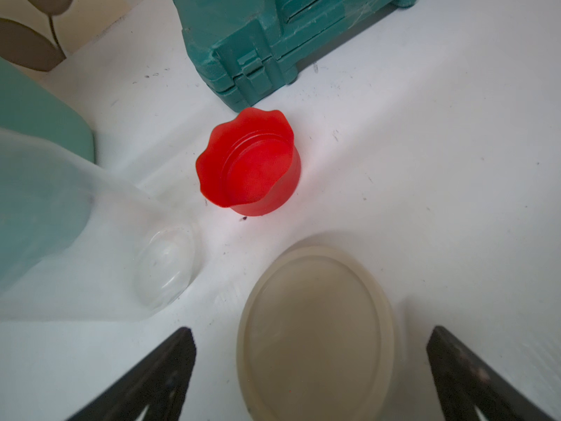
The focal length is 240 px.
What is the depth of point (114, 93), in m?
0.314
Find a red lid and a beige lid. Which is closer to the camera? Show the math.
Red lid: at (247, 165), depth ≈ 18.6 cm
Beige lid: at (315, 336), depth ≈ 12.4 cm
Depths: 12.4 < 18.6
Closer: beige lid
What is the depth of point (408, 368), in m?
0.116
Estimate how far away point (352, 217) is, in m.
0.154
